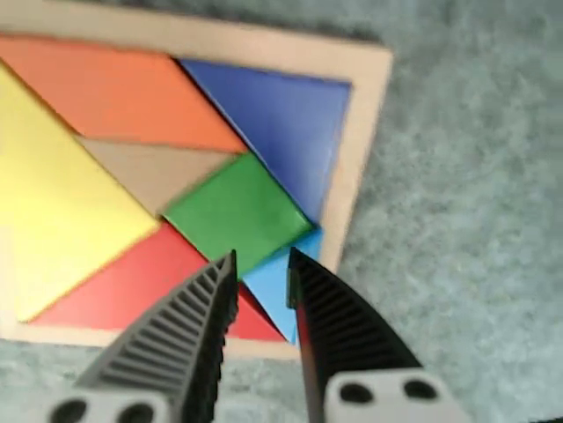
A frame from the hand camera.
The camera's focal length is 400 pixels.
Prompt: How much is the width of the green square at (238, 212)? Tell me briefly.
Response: Around 34 millimeters, I'd say.

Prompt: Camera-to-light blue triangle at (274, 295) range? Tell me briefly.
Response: The light blue triangle at (274, 295) sits about 141 millimeters away.

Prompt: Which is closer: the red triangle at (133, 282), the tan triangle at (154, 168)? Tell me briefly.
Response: The tan triangle sits closer.

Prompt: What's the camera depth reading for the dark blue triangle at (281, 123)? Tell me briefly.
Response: About 114 millimeters from the camera.

